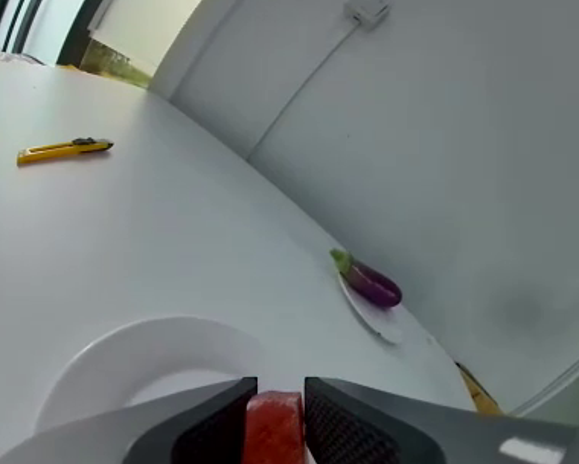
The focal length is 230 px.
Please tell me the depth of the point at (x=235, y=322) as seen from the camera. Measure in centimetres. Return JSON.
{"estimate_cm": 15.0}
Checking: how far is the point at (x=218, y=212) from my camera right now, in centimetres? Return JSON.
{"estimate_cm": 25.7}
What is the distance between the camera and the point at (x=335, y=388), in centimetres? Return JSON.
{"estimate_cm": 7.6}
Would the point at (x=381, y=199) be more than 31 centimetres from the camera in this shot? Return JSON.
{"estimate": true}
